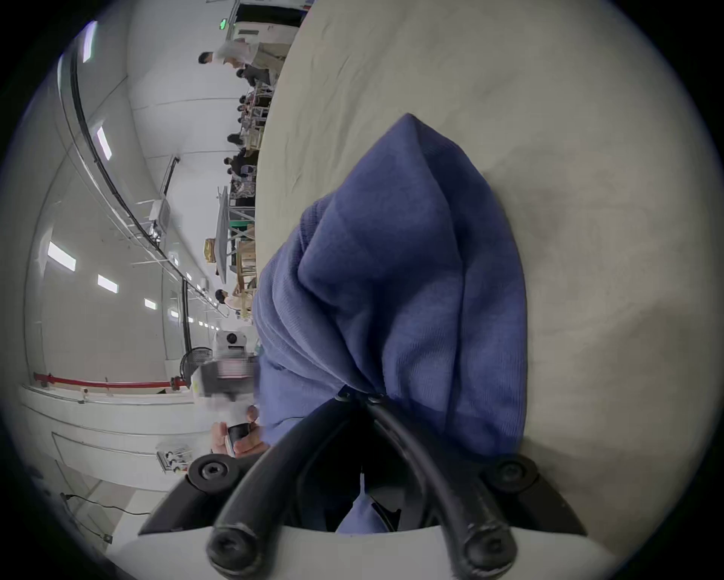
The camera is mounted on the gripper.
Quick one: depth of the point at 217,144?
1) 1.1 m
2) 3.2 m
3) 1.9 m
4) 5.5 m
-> 4) 5.5 m
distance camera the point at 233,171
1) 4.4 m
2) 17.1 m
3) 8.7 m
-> 1) 4.4 m
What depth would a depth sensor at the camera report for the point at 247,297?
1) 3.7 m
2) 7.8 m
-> 1) 3.7 m
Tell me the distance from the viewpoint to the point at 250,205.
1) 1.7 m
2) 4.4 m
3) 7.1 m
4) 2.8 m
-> 3) 7.1 m
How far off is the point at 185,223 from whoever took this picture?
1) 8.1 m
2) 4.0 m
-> 1) 8.1 m
